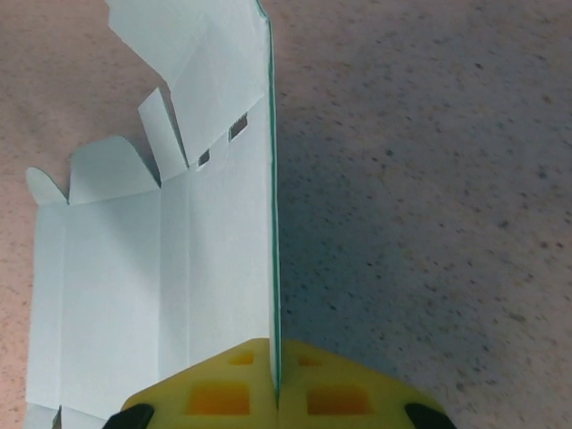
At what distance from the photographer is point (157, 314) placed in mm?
233

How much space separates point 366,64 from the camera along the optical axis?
25.4 centimetres

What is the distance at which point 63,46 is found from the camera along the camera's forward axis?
1.176 feet

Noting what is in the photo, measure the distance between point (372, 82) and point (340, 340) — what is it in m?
0.157

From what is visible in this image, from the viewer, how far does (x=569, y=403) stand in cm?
18.5

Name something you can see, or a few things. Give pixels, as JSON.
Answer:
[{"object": "sheet", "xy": [210, 259]}]

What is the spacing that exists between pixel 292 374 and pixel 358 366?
0.013 meters

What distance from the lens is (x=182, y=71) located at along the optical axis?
0.621ft

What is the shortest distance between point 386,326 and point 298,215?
0.082m

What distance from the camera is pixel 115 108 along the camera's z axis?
0.319 metres

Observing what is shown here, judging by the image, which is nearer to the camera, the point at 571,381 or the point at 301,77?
the point at 571,381

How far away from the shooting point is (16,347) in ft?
0.985

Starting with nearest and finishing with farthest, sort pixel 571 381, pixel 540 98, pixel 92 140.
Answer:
pixel 571 381
pixel 540 98
pixel 92 140

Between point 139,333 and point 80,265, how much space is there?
3.24 inches

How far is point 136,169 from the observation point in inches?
10.13

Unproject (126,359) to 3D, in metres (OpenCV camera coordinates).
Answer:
(-0.100, 0.090, 0.245)

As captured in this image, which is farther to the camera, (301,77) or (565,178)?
(301,77)

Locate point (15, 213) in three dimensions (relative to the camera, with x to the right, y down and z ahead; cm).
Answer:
(-23.3, -0.1, 33.3)
